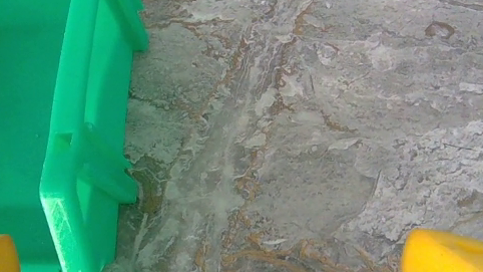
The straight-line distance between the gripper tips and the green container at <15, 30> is 21.7 centimeters.
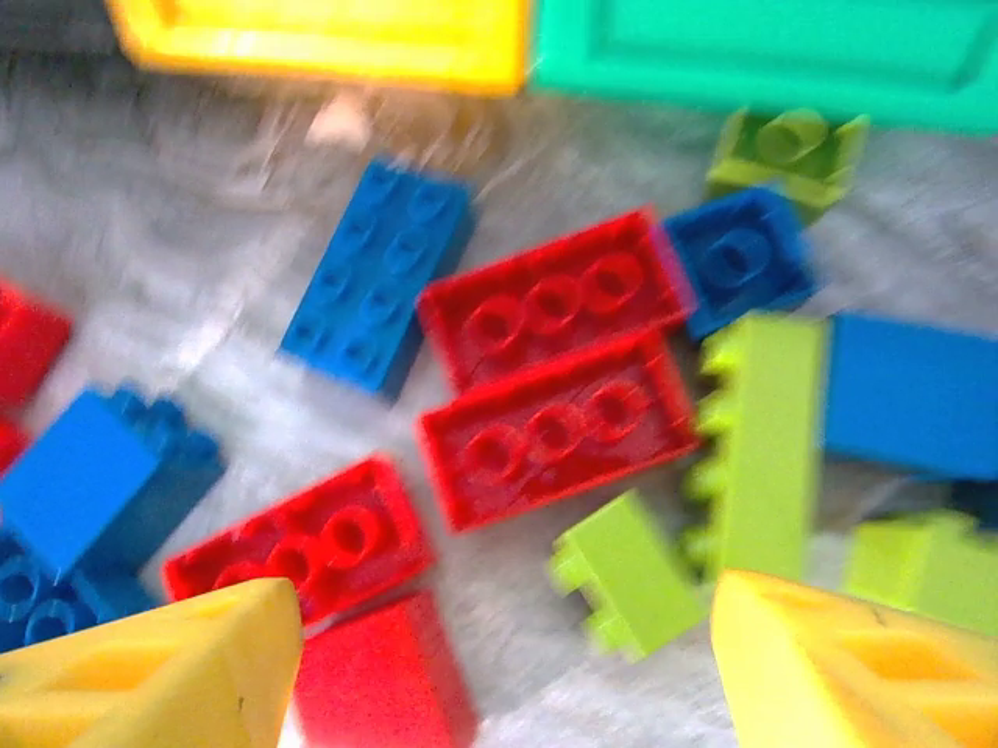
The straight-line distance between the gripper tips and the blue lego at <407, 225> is 11.3 centimeters.
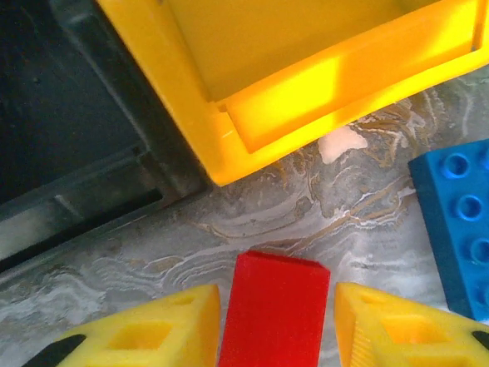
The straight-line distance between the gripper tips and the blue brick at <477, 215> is 8.0 centimeters.
